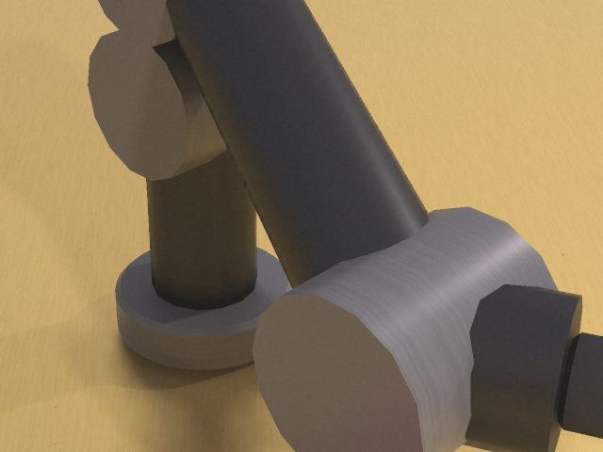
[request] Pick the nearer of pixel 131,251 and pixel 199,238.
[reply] pixel 199,238
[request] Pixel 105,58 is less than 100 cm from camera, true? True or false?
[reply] true
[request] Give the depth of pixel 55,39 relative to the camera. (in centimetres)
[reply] 131.6
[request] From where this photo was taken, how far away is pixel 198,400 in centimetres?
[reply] 75.5
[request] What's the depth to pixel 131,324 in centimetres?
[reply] 78.4
